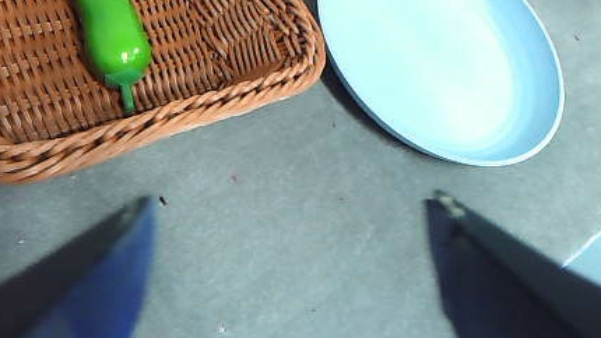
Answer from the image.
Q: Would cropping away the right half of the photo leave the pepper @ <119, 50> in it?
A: Yes.
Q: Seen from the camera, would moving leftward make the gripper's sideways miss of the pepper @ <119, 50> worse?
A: No.
